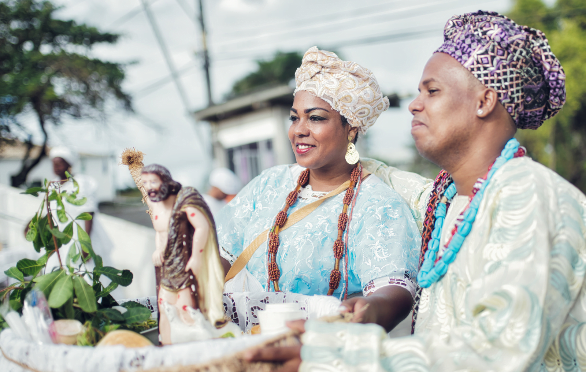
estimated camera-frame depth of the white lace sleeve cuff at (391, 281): 4.3 ft
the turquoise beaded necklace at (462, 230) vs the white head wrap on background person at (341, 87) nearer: the turquoise beaded necklace
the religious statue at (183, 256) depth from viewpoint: 3.5 ft
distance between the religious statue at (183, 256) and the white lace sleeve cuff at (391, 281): 1.6 ft
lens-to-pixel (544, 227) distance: 3.3 ft
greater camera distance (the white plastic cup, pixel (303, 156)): pixel (303, 156)
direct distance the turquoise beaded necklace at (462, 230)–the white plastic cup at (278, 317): 1.3 ft
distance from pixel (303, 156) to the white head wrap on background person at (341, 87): 0.6 ft
